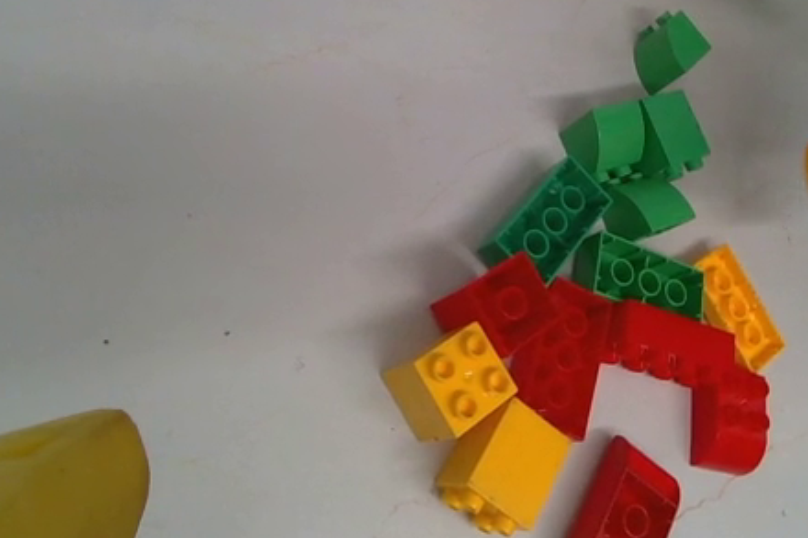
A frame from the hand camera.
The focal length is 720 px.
(1) Determine whether the green brick near x=671, y=44 must be displaced right or left in the image frame to align with the gripper.
Solution: left
(2) In the image, to move the green brick near x=671, y=44 to the green lego near x=566, y=206, is the direction down or up?
Solution: down
(3) Please indicate whether the green lego near x=566, y=206 is to the right or left of the gripper jaws in the image.
Solution: right
(4) gripper goes 20 cm forward, fingertips past the green lego near x=566, y=206? Return a boolean.
Solution: false
